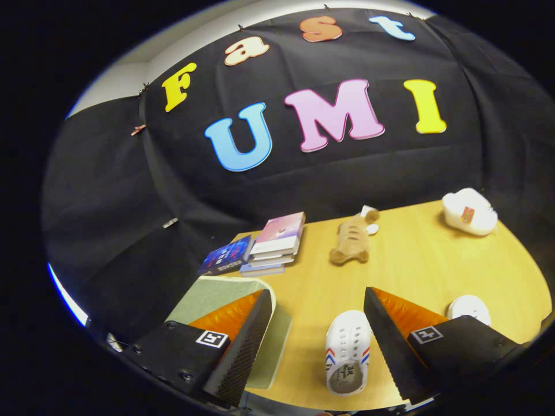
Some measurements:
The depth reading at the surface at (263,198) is 0.907 metres.
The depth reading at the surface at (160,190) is 1.028 metres.
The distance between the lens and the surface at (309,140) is 0.714 metres.
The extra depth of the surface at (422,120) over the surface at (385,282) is 0.149 metres.
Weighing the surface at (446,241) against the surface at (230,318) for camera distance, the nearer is the surface at (230,318).
